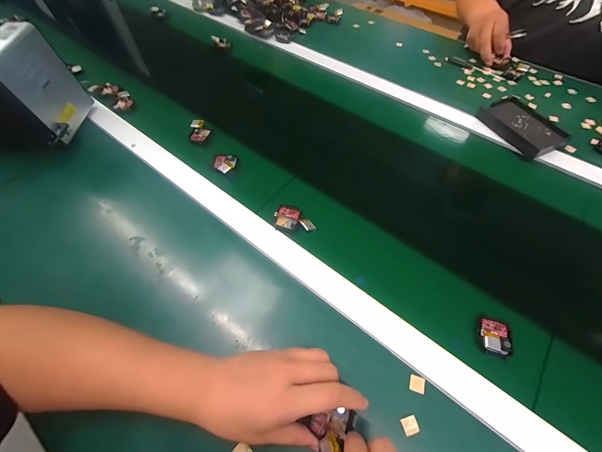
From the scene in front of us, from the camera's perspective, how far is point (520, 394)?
297mm

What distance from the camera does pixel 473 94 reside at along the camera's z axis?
1.908 ft

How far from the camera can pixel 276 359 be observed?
25.7 centimetres

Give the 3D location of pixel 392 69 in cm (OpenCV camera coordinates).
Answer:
(22.3, -38.2, 65.3)

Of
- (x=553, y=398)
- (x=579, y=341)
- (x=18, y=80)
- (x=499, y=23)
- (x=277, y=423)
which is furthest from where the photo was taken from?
(x=579, y=341)

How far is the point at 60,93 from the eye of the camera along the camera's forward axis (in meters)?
0.451

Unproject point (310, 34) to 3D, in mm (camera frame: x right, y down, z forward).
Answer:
(24, -508, 710)

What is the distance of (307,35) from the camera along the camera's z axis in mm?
703

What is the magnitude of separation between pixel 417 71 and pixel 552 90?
295 mm

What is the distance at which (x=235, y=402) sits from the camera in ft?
0.755

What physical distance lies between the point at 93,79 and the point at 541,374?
3.289 feet

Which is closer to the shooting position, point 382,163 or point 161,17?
point 161,17

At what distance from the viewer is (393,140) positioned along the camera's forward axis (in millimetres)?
1008

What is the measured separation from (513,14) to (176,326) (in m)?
1.016

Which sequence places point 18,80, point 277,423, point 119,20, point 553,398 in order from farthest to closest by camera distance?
point 119,20, point 18,80, point 553,398, point 277,423

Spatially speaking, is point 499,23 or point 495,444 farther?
point 499,23

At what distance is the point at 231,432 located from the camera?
0.233 metres

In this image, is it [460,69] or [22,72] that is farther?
[460,69]

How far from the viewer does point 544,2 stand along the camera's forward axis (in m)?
0.625

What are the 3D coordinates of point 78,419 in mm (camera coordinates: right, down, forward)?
(-222, 192, 266)

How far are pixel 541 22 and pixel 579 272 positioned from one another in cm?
65.4

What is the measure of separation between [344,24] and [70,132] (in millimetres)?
708

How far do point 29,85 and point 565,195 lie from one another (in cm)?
87.9
